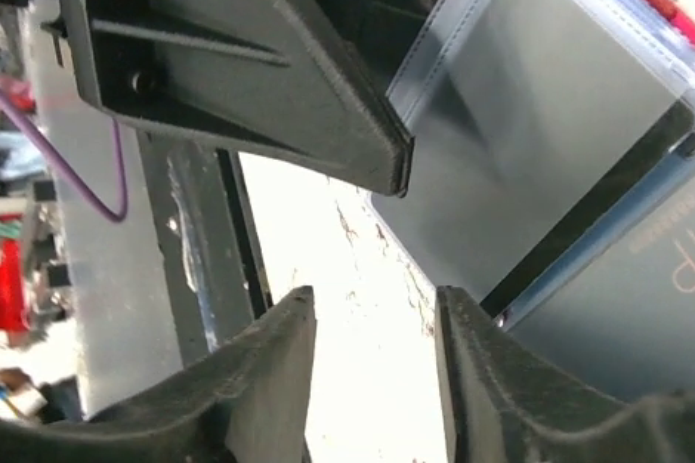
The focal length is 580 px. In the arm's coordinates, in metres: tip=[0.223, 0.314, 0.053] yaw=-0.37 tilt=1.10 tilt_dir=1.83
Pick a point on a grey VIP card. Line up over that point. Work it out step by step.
Grey VIP card: at (538, 101)
Spot straight below the gripper: (459, 286)
Error right in the image ≈ 0.033 m
Error up in the image ≈ 0.048 m
Image right, in the arm's axes = (cos(yaw), sin(yaw)) = (cos(-0.37), sin(-0.37)) = (0.932, -0.362)
Image up, in the arm's axes = (-sin(yaw), cos(yaw)) = (0.362, 0.932)
Move = error right × image right + error up × image up = 0.033 × (0.932, -0.362) + 0.048 × (0.362, 0.932) = (0.048, 0.033) m
Target = tip + move = (0.223, 0.314) + (0.048, 0.033) = (0.271, 0.347) m
Length of the move = √(0.048² + 0.033²) = 0.058 m
Lined up before the move (within 0.02 m)? 0.058 ≥ 0.02, so no
